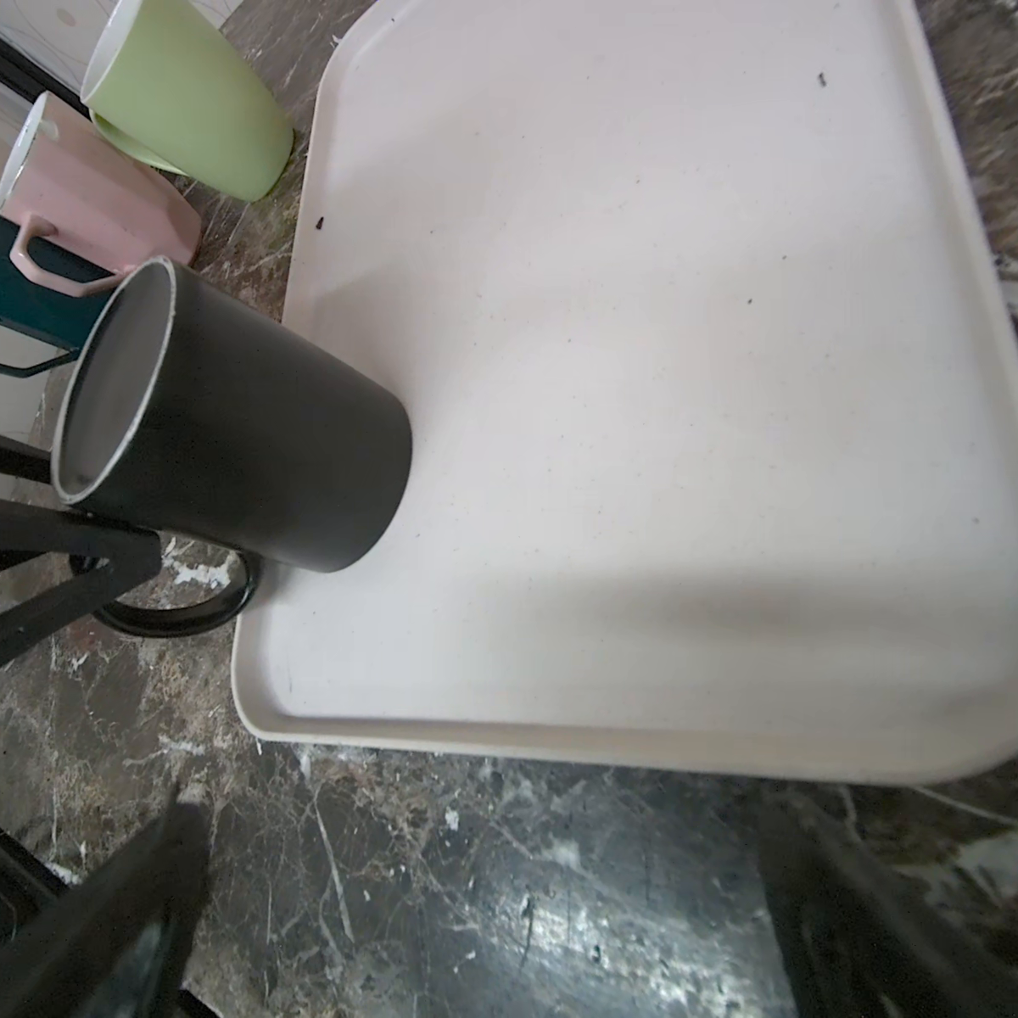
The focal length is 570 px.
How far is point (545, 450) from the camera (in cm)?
19.1
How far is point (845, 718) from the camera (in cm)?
12.3
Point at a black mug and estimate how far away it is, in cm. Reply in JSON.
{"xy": [226, 436], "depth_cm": 17.6}
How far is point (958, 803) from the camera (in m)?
0.111
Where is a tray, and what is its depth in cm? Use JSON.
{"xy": [724, 549], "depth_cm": 14.8}
